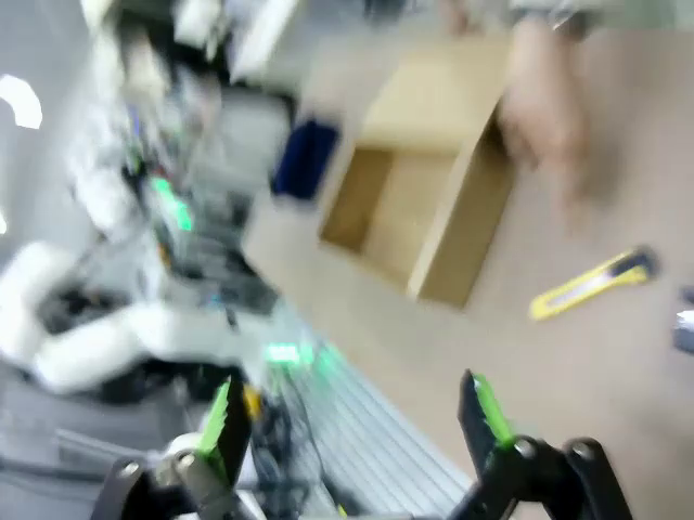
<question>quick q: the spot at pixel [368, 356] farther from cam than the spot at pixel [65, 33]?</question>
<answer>No.</answer>
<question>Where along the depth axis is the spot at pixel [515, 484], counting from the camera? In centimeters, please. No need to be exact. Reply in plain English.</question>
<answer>9 cm or so.</answer>
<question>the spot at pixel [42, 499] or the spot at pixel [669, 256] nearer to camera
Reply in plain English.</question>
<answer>Should be the spot at pixel [669, 256].</answer>
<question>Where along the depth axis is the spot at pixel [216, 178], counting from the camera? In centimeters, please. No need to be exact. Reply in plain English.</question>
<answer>Its depth is about 234 cm.</answer>
